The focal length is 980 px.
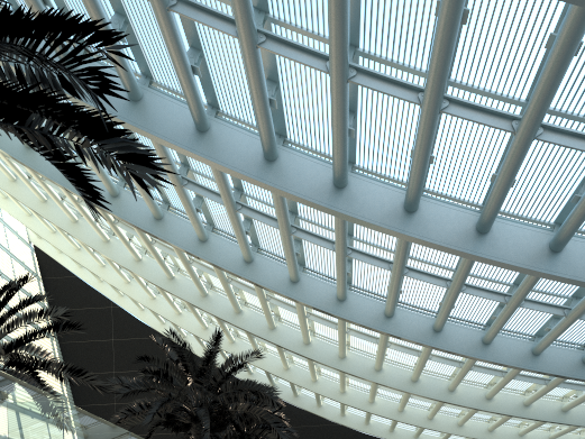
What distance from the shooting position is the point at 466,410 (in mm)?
26969

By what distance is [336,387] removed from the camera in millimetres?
30268

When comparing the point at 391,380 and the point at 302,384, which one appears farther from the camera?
the point at 302,384

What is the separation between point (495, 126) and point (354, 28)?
5.37ft

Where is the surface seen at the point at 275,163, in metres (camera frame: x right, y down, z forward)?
(-0.21, -0.69, 13.06)

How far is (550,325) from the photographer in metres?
16.9

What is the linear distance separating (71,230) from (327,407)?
14.0 metres

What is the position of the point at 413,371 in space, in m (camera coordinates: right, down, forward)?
(3.12, 3.82, 25.00)

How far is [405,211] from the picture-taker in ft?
41.9

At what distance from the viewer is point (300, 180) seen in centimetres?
1297

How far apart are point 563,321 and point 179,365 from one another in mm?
12923

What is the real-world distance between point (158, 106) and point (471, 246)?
14.4 ft

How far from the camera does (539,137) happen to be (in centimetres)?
987

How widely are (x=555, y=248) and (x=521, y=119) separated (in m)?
3.27

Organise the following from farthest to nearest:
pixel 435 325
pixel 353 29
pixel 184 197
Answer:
pixel 435 325, pixel 184 197, pixel 353 29

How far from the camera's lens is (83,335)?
3801cm

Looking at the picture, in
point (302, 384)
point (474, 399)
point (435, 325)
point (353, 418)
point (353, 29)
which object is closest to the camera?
point (353, 29)

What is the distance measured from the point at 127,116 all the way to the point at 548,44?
6.42m

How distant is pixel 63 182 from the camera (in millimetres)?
19681

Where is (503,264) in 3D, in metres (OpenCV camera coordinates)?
(2.68, 0.55, 12.56)

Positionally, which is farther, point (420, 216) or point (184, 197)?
point (184, 197)

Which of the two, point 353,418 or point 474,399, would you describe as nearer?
point 474,399

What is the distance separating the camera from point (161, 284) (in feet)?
82.9
